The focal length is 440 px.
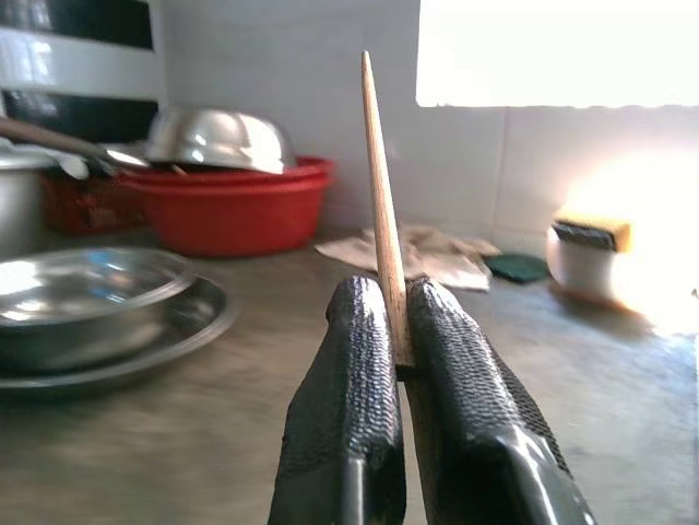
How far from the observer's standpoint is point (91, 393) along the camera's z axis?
27.3cm

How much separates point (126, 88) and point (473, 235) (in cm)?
75.7

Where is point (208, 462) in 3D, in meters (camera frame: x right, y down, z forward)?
(-0.072, 0.103, 0.223)

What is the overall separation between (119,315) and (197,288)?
0.087 meters

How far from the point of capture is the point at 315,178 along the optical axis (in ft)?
1.887

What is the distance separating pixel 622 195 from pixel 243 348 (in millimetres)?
442

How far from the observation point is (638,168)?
1.586ft

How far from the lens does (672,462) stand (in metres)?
0.230

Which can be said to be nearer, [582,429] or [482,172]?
[582,429]

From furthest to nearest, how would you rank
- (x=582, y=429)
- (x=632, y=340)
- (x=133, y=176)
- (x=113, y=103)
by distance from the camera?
1. (x=113, y=103)
2. (x=133, y=176)
3. (x=632, y=340)
4. (x=582, y=429)

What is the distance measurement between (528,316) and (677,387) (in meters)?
0.128

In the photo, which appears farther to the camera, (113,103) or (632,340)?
(113,103)

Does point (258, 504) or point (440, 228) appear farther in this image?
point (440, 228)

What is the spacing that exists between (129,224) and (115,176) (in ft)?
0.671

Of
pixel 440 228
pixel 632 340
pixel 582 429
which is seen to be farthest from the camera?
pixel 440 228

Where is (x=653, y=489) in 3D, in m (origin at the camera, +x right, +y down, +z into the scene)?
(0.145, 0.110, 0.212)

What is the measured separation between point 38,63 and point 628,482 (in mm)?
1004

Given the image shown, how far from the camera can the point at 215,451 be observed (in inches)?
9.09

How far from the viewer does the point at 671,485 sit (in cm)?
21.5

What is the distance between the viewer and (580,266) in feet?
1.388

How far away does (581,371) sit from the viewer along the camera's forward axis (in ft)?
1.032

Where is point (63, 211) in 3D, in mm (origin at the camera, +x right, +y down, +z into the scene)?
(-421, -68, 650)

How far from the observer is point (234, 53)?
2.717 feet
